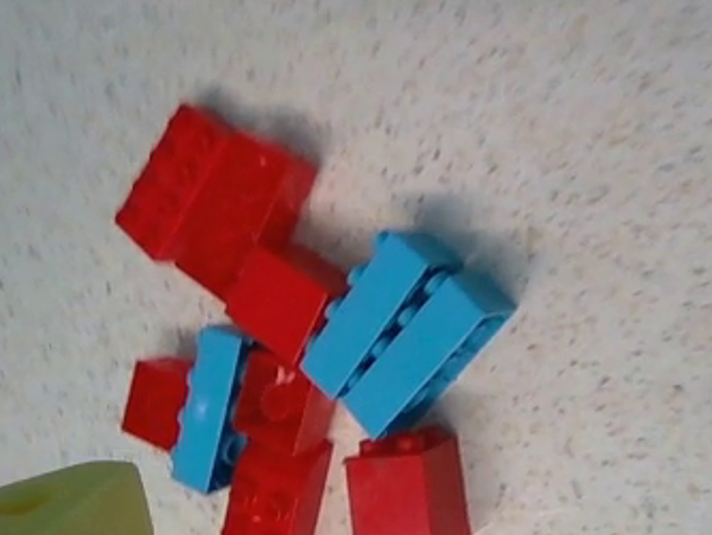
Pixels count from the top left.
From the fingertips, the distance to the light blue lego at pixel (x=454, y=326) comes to 194mm.
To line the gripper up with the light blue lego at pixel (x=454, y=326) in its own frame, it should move 10mm left and 96mm down.
